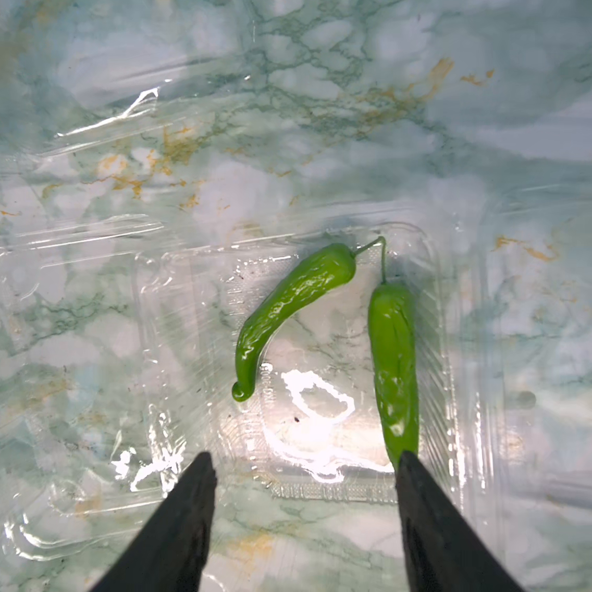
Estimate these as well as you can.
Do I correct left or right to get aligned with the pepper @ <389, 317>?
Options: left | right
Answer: right
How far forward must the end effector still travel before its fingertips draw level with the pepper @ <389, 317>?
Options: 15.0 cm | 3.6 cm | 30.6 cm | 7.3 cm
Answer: 7.3 cm
